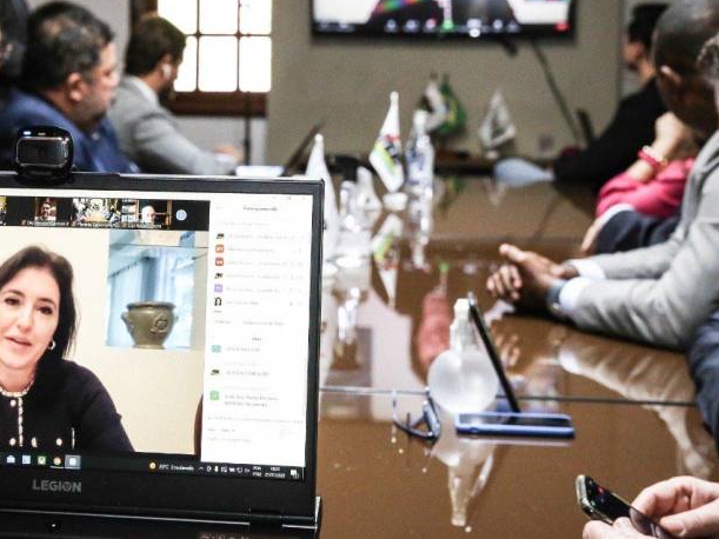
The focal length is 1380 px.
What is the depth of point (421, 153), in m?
4.398
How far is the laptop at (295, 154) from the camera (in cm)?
471.9
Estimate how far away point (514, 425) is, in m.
1.589
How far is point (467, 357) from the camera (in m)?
1.642
